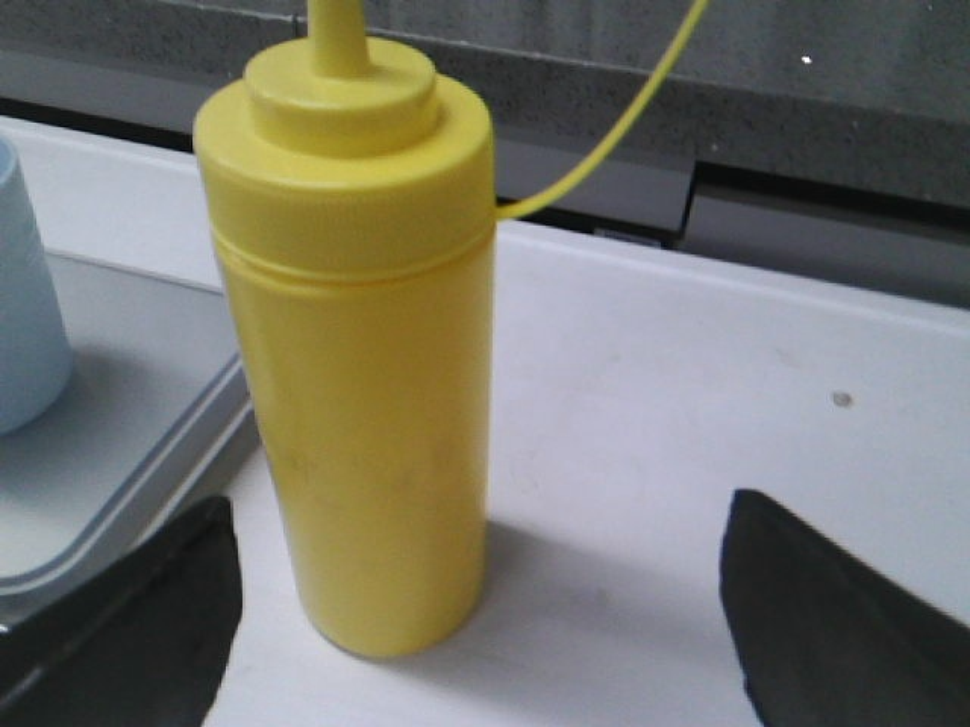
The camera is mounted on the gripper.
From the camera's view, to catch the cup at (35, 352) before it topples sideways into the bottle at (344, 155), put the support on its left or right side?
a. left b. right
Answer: b.
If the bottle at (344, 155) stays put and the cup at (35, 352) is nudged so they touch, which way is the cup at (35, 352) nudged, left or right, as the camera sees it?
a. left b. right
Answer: b.
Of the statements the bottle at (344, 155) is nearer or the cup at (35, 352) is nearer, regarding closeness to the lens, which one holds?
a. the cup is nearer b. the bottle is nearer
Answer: b.
